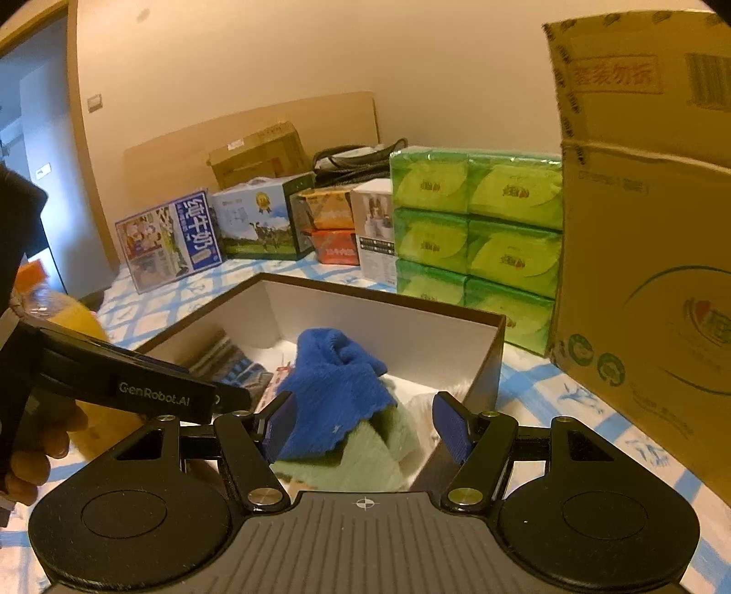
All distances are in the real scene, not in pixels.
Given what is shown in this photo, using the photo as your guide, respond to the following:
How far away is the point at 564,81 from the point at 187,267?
37.55 inches

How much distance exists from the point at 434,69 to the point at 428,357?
1262mm

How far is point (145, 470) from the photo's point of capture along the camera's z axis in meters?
0.06

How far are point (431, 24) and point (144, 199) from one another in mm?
1512

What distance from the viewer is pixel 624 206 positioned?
0.741ft

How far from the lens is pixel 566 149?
0.27 metres

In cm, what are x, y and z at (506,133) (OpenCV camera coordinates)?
(45.5, -58.6, 92.1)

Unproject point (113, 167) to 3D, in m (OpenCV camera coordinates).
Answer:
(-1.272, -0.748, 1.258)

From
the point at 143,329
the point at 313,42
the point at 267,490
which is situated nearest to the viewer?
the point at 267,490

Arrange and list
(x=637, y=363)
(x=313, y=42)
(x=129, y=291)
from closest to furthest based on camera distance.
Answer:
(x=637, y=363) → (x=129, y=291) → (x=313, y=42)

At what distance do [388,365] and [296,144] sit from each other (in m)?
1.31

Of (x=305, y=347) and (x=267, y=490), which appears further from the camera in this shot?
(x=305, y=347)

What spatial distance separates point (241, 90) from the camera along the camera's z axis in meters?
1.36

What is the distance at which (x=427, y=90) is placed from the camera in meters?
1.18

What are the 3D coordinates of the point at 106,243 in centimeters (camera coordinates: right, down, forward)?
(-137.3, -38.0, 140.1)

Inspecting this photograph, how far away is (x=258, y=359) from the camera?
1.563ft

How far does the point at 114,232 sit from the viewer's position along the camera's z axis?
1396 mm

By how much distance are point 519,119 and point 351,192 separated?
67.2cm

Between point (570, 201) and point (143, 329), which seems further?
point (143, 329)

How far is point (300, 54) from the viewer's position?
137.4cm

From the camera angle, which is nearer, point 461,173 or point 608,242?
point 608,242

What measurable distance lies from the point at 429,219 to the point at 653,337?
1.085ft

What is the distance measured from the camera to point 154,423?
86 millimetres
